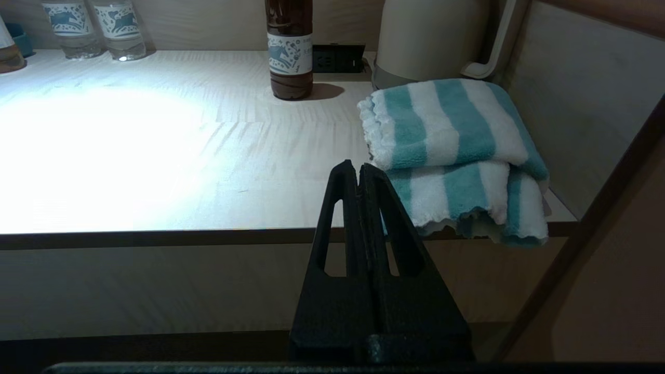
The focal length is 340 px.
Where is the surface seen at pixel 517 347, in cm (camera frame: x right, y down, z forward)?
(24.5, 20.9, 43.9)

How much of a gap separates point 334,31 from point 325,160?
412mm

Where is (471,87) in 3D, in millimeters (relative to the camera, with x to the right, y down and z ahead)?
(154, -113, 369)

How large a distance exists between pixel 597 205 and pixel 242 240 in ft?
1.04

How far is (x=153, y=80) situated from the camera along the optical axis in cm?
56.0

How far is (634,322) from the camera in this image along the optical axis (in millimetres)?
280

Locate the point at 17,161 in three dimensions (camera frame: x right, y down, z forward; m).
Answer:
(-0.346, -0.031, 0.366)

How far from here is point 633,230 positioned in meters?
0.28

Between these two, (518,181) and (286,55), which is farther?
(286,55)

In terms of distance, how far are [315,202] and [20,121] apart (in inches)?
16.80

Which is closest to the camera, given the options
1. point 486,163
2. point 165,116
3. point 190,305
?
point 486,163

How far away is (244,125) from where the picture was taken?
0.44 m

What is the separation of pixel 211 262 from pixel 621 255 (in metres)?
0.37

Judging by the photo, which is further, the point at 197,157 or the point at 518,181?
the point at 197,157

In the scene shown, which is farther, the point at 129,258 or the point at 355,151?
the point at 355,151

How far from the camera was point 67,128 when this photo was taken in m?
0.43

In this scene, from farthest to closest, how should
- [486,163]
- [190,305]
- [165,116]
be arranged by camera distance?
[165,116]
[190,305]
[486,163]

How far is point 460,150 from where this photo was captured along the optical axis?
0.29 metres

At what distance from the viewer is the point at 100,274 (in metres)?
0.31

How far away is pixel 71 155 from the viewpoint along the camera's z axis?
37.8 cm

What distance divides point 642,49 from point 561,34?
92mm

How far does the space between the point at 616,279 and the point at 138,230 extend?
422 mm

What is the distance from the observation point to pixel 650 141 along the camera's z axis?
0.826 ft
